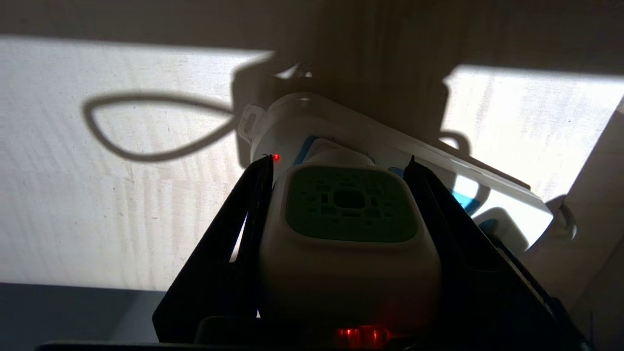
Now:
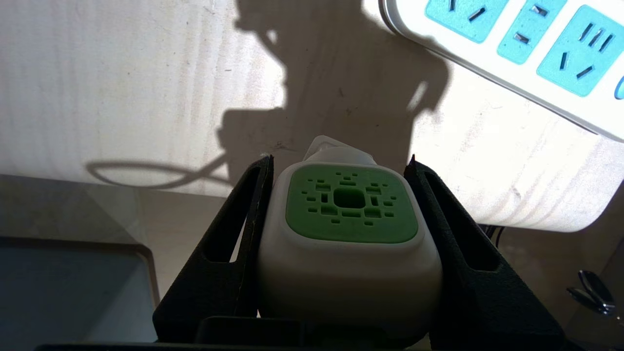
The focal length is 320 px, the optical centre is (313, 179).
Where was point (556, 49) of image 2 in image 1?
hidden
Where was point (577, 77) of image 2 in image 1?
hidden
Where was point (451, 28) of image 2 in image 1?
hidden
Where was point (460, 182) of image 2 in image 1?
hidden
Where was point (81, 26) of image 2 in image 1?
[30, 195]
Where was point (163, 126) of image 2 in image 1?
[112, 255]
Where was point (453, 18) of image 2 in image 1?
hidden
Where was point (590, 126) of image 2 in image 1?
hidden
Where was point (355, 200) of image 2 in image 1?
on the gripper
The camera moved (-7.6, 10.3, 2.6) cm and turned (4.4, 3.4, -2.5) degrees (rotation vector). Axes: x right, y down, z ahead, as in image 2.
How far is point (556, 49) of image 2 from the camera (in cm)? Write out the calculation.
In image 1: hidden, so can't triangulate
Estimated depth ≈ 15.7 cm
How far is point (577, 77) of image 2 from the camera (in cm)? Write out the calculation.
In image 1: hidden, so can't triangulate
Estimated depth ≈ 16.3 cm
